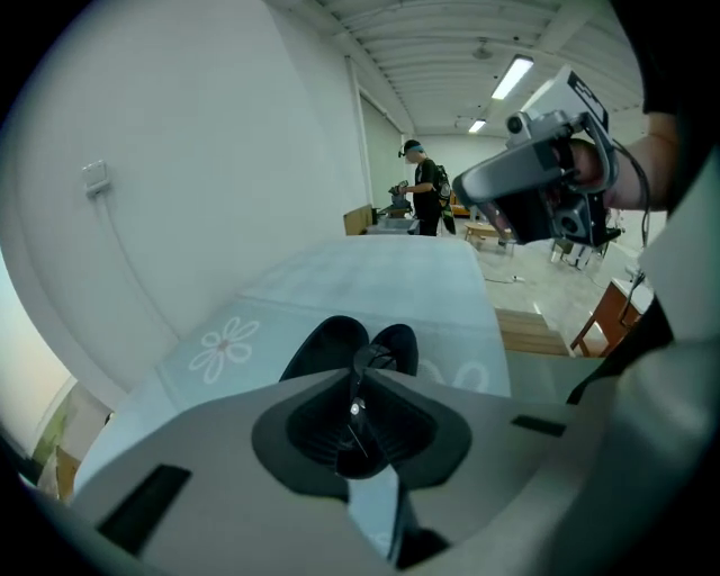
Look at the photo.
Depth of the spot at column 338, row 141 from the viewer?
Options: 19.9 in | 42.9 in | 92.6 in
42.9 in
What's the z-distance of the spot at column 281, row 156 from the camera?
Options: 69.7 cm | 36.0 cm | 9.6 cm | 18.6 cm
69.7 cm
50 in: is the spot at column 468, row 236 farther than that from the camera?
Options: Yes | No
Yes
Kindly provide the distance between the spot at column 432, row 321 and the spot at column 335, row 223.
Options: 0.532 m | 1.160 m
1.160 m
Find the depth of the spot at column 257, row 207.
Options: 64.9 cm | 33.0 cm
64.9 cm
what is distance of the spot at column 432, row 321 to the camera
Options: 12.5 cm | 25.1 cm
25.1 cm
